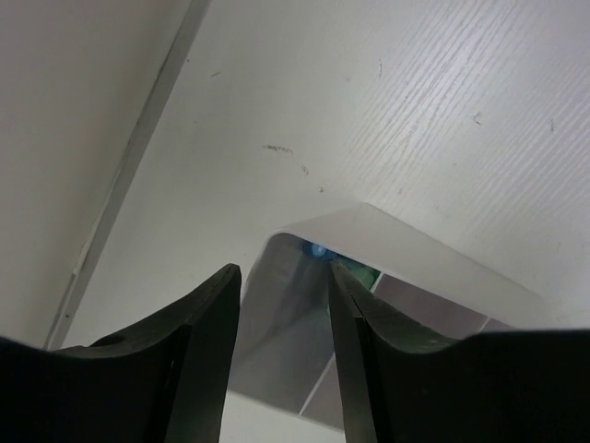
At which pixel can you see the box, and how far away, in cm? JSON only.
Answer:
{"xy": [415, 247], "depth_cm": 21.6}

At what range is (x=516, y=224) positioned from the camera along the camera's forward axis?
23.4 centimetres

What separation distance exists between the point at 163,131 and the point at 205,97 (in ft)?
0.188

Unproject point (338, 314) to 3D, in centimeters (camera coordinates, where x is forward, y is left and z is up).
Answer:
(10.4, -1.2, -2.6)

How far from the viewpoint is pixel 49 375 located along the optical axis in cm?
3.9

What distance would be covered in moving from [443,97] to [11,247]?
40.2 centimetres

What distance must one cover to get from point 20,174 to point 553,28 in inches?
15.81

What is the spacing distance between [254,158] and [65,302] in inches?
13.28

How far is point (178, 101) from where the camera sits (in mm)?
332

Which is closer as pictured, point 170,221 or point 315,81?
point 315,81

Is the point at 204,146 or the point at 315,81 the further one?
the point at 204,146

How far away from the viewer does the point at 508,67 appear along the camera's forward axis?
0.223 metres

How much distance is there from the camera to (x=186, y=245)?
0.353 metres

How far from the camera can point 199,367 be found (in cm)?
8.2

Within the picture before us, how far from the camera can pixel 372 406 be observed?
0.187ft

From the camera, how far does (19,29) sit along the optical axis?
236 millimetres

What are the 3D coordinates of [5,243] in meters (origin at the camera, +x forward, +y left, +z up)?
(0.336, 0.272, -0.018)

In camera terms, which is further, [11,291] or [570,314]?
[11,291]
